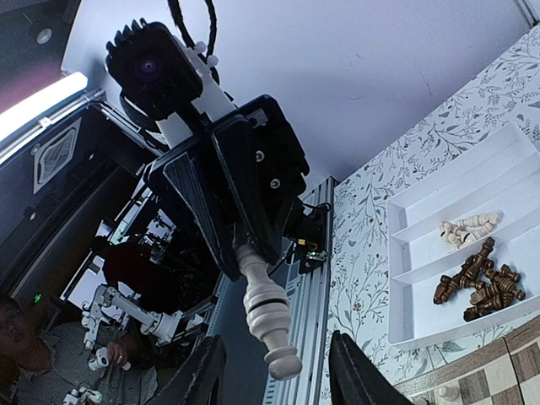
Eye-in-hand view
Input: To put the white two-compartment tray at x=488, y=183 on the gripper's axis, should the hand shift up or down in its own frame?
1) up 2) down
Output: 2
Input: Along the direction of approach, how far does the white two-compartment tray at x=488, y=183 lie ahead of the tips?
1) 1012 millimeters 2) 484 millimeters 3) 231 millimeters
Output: 3
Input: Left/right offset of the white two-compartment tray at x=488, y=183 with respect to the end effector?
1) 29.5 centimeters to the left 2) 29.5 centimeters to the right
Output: 2
